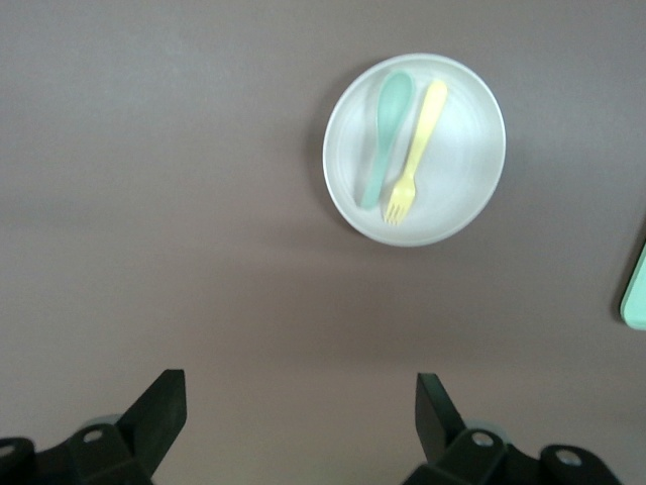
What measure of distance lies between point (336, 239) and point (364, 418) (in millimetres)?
268

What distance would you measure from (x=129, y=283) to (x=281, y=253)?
0.592ft

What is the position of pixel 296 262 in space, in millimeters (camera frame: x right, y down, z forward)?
(-36, 18, 468)

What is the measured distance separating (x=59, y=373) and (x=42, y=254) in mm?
158

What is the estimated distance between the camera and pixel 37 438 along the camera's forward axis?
50.9 cm

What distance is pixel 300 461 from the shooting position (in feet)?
1.84

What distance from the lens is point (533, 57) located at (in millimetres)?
421

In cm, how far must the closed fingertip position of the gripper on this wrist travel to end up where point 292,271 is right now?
31.0

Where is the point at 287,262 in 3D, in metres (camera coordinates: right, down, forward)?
(-0.046, 0.018, 0.467)

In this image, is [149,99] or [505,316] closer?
[149,99]

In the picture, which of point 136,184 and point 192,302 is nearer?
point 136,184

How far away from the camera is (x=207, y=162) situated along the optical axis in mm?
422

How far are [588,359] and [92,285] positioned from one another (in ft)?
2.19

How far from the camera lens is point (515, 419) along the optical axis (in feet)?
1.89

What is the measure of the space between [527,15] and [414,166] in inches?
7.56

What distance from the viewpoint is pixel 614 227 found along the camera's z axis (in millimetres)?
494

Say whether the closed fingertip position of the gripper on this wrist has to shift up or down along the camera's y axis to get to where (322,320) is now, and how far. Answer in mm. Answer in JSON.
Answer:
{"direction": "down", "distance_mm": 31}

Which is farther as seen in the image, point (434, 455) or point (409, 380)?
point (409, 380)

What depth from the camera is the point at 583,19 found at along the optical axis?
41.3 centimetres

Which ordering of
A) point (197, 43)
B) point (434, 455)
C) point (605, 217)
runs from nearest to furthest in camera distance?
point (434, 455)
point (197, 43)
point (605, 217)

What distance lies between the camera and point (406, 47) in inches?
16.05

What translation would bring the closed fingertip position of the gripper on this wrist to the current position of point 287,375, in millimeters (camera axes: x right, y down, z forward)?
(-41, 107, 351)

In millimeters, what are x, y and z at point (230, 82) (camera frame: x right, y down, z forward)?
(-98, -169, 400)

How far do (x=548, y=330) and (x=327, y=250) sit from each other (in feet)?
1.09

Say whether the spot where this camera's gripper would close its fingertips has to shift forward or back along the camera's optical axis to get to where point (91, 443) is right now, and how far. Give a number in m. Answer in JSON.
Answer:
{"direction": "back", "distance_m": 0.063}

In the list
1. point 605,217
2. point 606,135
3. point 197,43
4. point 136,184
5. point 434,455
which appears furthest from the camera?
point 605,217

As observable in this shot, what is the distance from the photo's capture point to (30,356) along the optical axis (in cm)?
47.2
